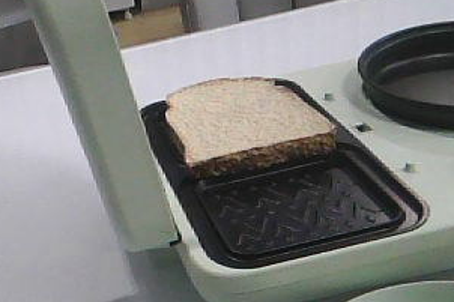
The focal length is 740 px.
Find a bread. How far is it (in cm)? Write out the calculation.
Location: (232, 125)
Edges: (171, 134), (317, 112)
Apparent size = √((317 - 171)² + (134 - 112)²) = 148 px
Real size ≈ 10.6 cm
Depth = focal length · real size / apparent size = 740 · 10.6 / 148 = 53.0 cm
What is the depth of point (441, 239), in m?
0.431
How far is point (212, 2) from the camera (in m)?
1.290
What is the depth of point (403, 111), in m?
0.529
